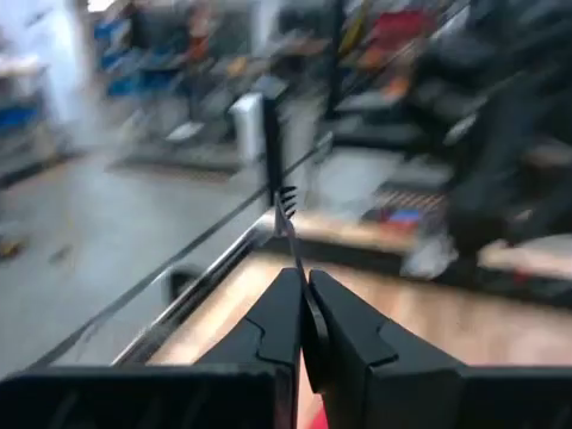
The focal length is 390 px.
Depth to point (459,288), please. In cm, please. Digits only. 60.8
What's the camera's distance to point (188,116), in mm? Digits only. 4972
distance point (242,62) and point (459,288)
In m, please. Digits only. 4.766
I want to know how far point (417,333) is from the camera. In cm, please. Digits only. 52.3
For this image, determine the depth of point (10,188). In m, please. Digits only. 3.369
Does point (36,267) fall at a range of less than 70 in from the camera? No
